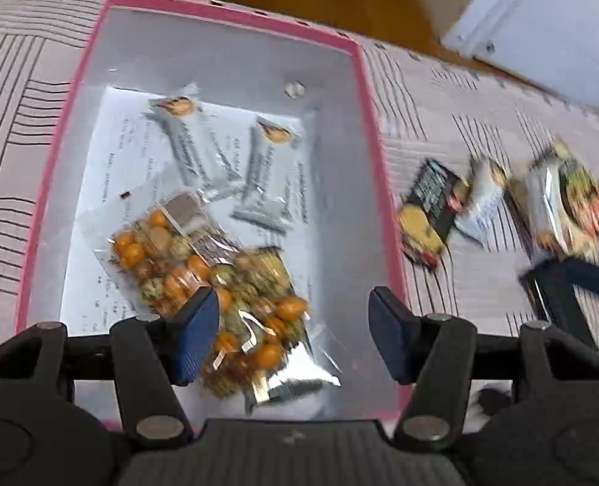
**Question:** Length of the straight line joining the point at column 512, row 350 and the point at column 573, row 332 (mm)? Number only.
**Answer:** 413

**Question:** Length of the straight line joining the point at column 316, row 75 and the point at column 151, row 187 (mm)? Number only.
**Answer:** 170

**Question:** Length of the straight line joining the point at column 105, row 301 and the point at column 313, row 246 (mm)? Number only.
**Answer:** 171

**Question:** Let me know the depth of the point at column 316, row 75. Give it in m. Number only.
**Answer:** 0.377

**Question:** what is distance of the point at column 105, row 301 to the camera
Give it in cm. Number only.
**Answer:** 29.7

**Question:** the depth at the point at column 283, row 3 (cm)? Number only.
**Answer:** 122.2

